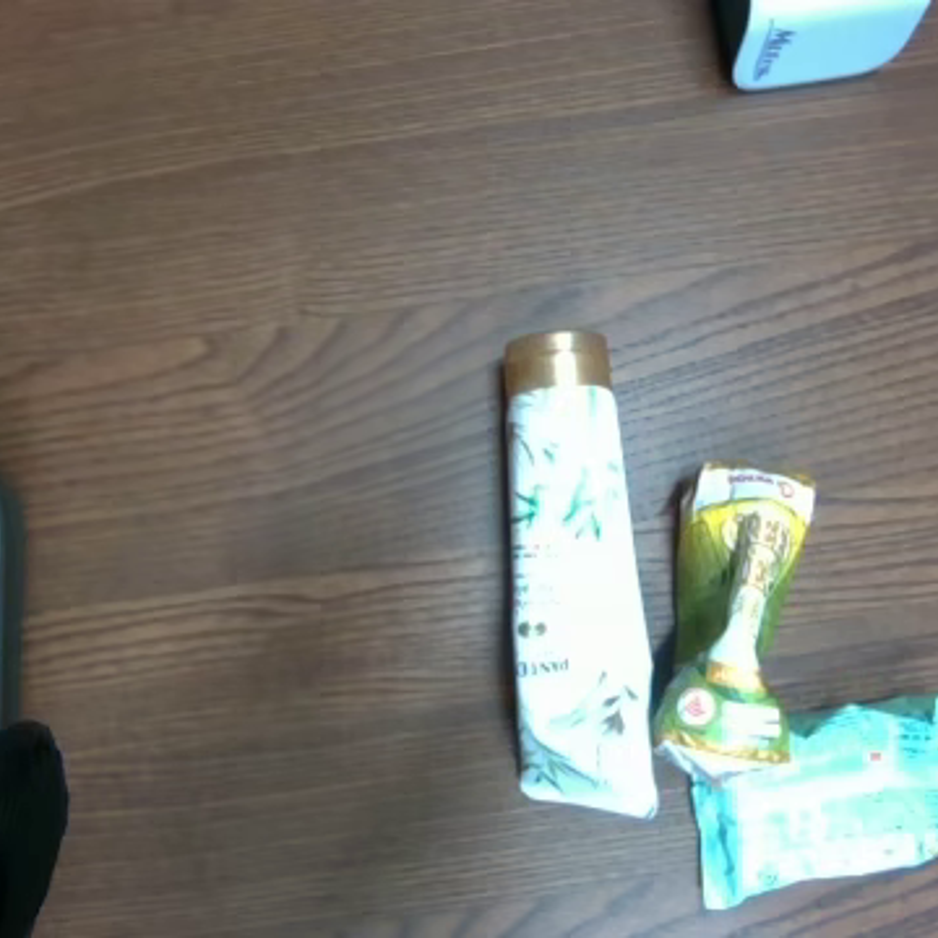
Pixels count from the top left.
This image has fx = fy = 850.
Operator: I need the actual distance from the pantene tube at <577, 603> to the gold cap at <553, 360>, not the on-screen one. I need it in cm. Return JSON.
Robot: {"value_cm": 10.6}
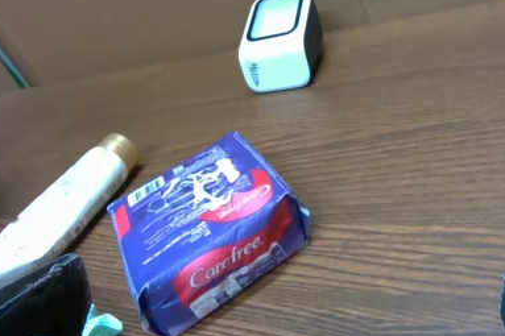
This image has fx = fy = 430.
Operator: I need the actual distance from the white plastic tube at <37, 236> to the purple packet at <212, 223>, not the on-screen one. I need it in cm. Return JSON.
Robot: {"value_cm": 19.9}
